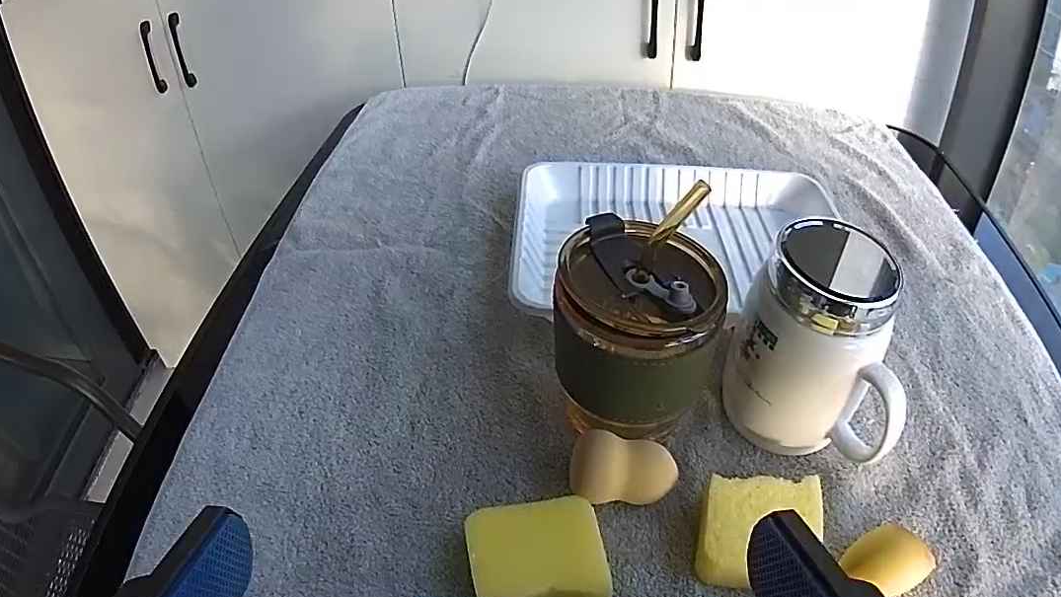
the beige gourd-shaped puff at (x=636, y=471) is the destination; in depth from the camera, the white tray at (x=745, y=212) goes closer
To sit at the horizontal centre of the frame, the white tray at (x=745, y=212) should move left.
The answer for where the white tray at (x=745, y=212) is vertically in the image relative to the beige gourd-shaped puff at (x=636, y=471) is up.
